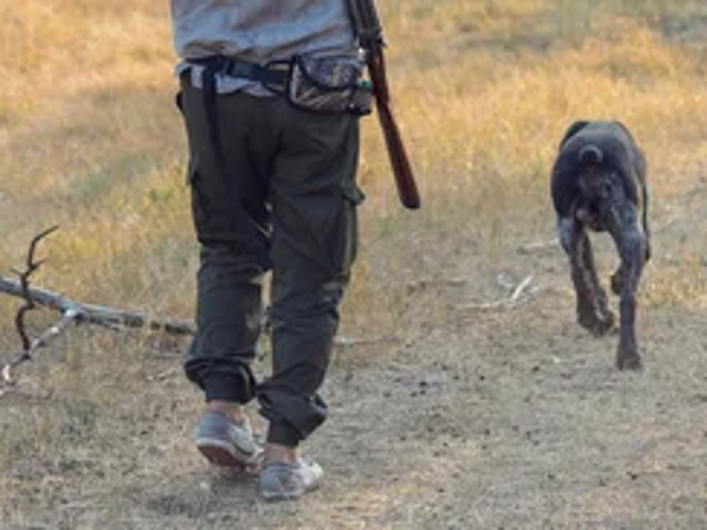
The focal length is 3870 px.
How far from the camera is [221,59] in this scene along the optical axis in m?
9.22

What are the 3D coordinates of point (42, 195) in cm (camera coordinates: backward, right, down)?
(-1930, -156, -35)

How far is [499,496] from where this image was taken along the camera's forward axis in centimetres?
987

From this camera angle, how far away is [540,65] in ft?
86.7

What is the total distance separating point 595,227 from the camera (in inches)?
500

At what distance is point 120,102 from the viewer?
24.7 metres

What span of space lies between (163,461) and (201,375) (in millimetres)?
898

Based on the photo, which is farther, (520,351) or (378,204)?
(378,204)

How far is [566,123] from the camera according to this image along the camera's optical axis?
21.7 m

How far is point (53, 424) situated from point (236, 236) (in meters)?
1.85

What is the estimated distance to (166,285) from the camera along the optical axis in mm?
14399

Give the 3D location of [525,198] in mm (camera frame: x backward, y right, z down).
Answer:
(-17801, 791, -306)

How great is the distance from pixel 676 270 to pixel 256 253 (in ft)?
19.4

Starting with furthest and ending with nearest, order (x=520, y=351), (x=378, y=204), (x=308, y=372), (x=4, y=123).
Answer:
1. (x=4, y=123)
2. (x=378, y=204)
3. (x=520, y=351)
4. (x=308, y=372)

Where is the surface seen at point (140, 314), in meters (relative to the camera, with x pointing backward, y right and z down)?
(-13.19, -0.73, 0.17)

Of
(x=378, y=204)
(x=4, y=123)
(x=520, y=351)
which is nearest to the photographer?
(x=520, y=351)

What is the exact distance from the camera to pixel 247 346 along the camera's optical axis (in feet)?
31.9

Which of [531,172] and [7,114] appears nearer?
[531,172]

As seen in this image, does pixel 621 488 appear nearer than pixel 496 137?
Yes

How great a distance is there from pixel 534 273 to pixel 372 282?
1.11 metres

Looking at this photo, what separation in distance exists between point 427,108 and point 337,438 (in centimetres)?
1220

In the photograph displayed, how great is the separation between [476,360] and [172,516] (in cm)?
328

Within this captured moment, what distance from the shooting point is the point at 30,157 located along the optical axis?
21.5 m
